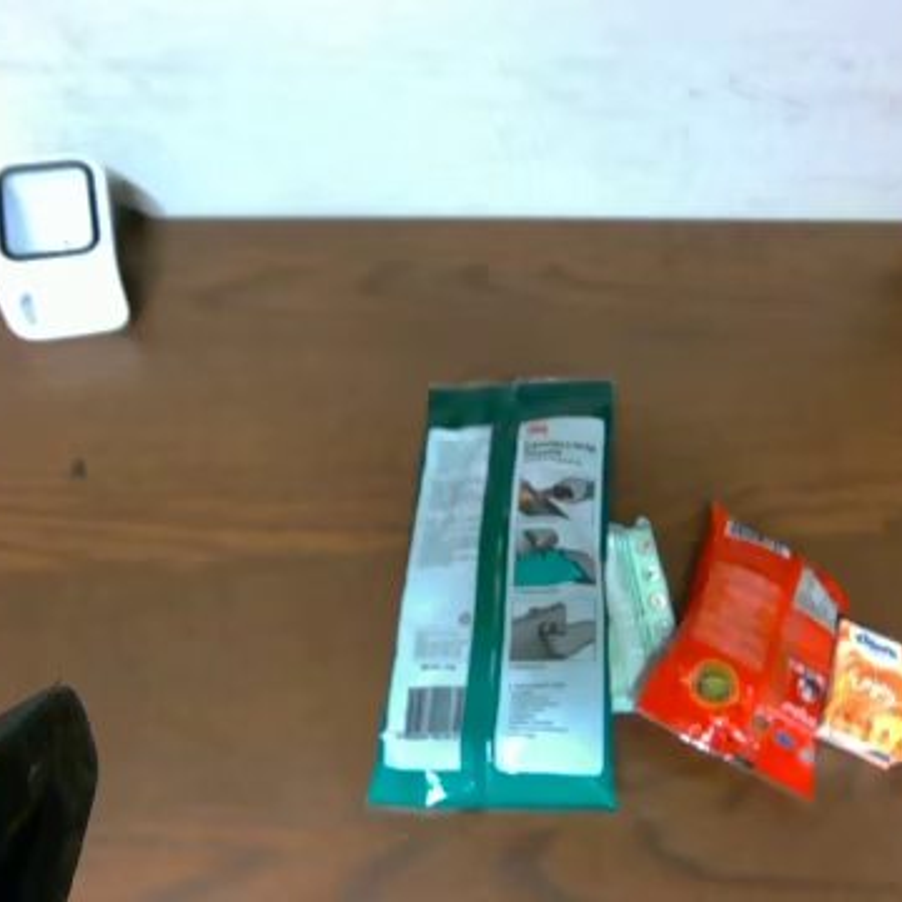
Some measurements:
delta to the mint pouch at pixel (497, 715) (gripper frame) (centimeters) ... 0.7 right, 25.9 down, 28.5 forward
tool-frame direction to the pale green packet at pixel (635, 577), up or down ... down
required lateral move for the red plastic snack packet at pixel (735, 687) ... right
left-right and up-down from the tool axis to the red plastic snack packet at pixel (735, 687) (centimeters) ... 14.7 right, 25.5 down
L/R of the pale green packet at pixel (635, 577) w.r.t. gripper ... right
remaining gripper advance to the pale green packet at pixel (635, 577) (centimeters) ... 37.6
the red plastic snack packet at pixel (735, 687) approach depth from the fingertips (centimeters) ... 30.4
